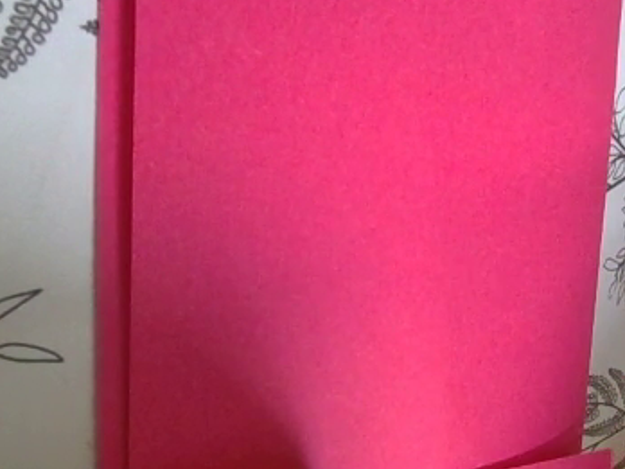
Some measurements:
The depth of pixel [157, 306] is 7.7 cm.
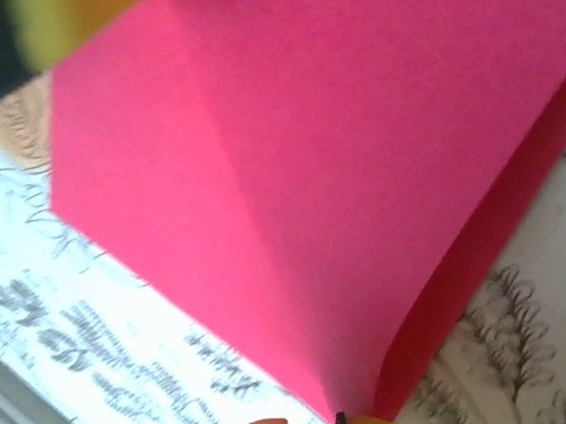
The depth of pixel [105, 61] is 9.5 cm.
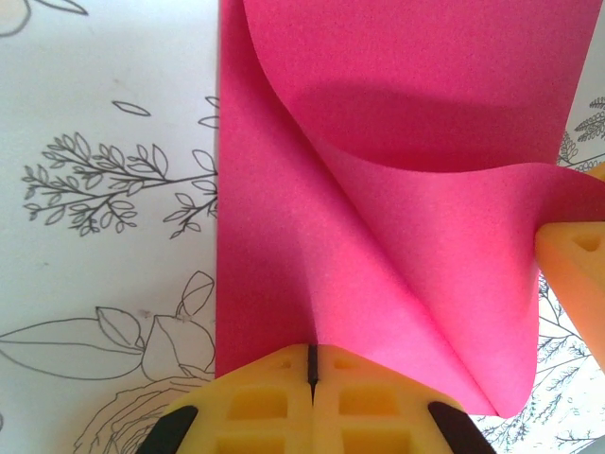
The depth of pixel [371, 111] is 7.9 cm.
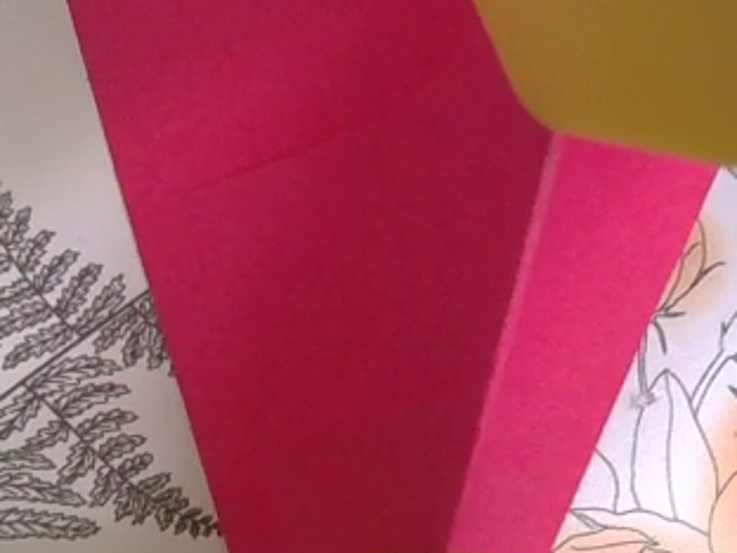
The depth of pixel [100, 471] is 11.1 cm.
